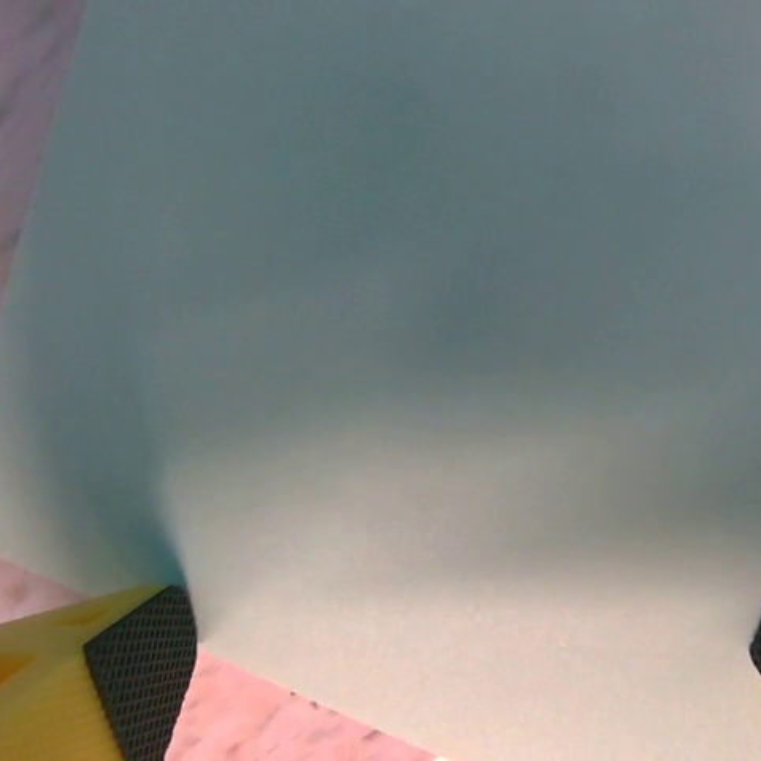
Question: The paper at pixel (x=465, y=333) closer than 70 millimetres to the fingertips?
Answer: Yes

